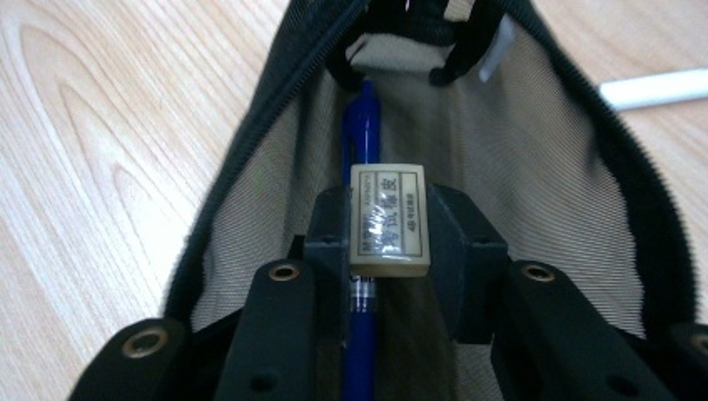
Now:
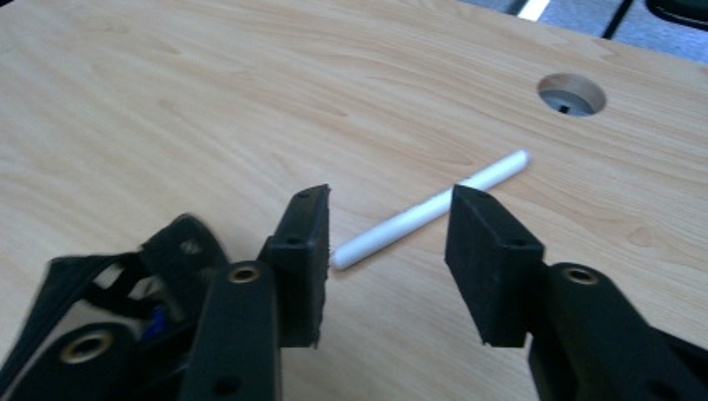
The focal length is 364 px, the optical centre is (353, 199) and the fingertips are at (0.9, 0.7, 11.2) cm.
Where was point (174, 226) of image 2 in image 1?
out of view
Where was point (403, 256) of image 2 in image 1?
[668, 125]
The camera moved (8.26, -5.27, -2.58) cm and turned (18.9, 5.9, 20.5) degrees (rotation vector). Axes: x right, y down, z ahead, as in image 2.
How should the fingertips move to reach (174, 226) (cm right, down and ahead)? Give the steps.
Match in image 1: out of view, so can't triangulate
Depth: about 15.8 cm
Right of the camera = (x - centre x) * depth / focal length = (174 - 353) * 15.8 / 364 = -7.8 cm
Down from the camera = (y - centre y) * depth / focal length = (226 - 199) * 15.8 / 364 = 1.2 cm
Offset = (right, down, depth) - fingertips = (-7.8, 1.2, 15.8) - (0.9, 0.7, 11.2) = (-8.7, 0.5, 4.6) cm
Would the fingertips close on that exact spot? no
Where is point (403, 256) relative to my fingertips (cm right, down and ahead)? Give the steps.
Match in image 1: (668, 125)
Lens distortion: small
Without the rotation = (668, 125) rotated by (-18.9, -5.9, -20.5) degrees = (575, 158)
Parallax in x = 575 - 403 = 172 px
Pixels from centre = 575 - 353 = 222 px
Depth = (focal length * move right - pixels from centre * move ahead) / parallax = (364 * 8.26 - 222 * (-2.58)) / 172 = (3006.64 - (-572.76)) / 172 = 3579.4 / 172 = 20.8 cm
Right of the camera = (x - centre x) * depth / focal length = (403 - 353) * 20.8 / 364 = 2.9 cm
Down from the camera = (y - centre y) * depth / focal length = (256 - 199) * 20.8 / 364 = 3.3 cm
Offset = (right, down, depth) - fingertips = (2.9, 3.3, 20.8) - (0.9, 0.7, 11.2) = (2.0, 2.6, 9.6) cm
Would the fingertips close on that exact spot? no
